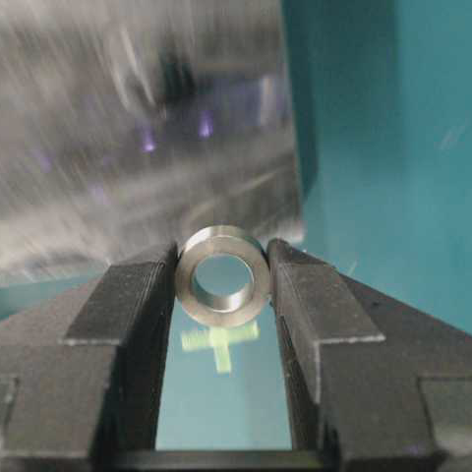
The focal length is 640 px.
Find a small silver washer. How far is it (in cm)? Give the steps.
Location: (236, 309)
Opposite edges: (222, 225), (222, 326)
Apparent span = 326 - 225 = 101 px
Real span: about 2.7 cm
Depth = focal length * real span / apparent span = 640 * 2.7 / 101 = 17.1 cm
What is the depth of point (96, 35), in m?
0.178
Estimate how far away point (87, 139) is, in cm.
18.5
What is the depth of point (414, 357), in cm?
8.6
